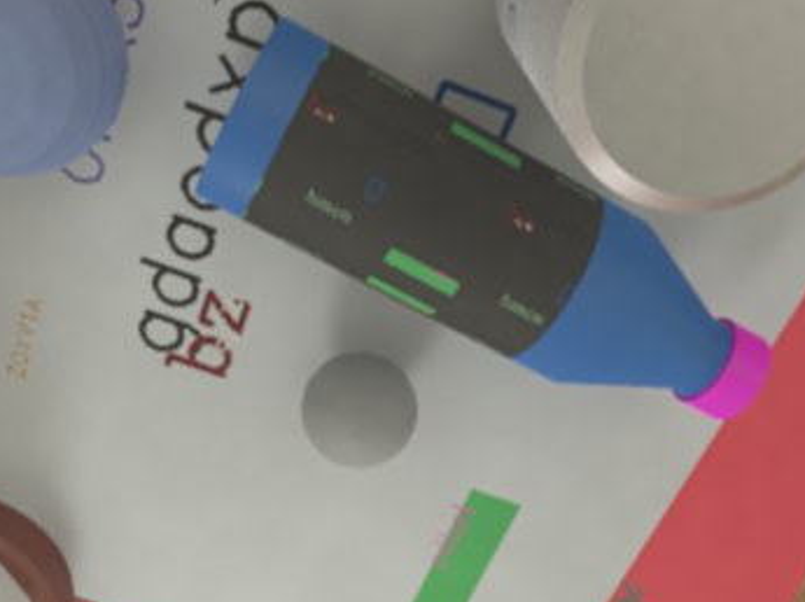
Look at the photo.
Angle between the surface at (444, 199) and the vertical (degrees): 66
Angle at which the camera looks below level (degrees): 67
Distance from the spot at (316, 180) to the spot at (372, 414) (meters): 0.086
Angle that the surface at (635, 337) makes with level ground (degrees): 25
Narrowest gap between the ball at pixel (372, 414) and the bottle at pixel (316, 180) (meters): 0.027
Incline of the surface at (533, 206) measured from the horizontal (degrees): 46
